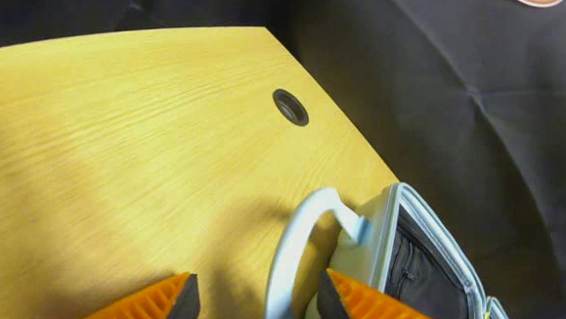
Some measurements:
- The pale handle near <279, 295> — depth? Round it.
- The pale handle near <279, 295> sits about 4in away.
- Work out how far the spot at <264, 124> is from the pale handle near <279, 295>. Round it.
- Estimated: 7in.
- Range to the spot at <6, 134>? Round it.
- It's about 4in away.
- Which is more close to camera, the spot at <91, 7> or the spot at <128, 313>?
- The spot at <128, 313>, I think.
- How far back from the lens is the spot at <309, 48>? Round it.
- Somewhere near 16in.
